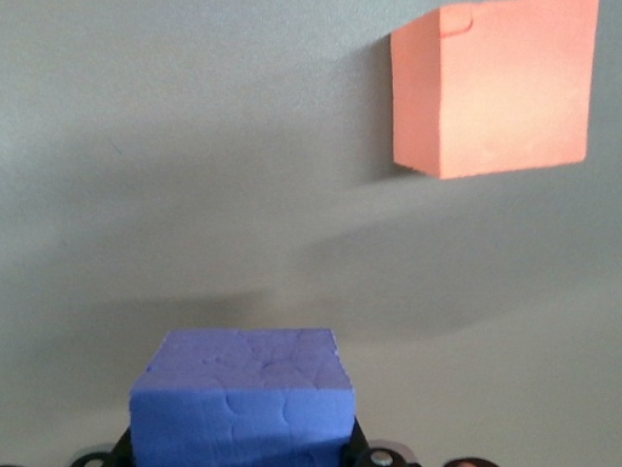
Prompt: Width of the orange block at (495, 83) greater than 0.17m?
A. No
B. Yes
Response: A

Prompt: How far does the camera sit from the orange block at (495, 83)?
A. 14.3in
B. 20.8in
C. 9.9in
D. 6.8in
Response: D

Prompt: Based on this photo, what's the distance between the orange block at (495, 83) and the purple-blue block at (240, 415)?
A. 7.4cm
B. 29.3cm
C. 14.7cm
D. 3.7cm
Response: C

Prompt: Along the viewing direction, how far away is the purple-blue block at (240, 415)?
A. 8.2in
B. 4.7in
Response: B

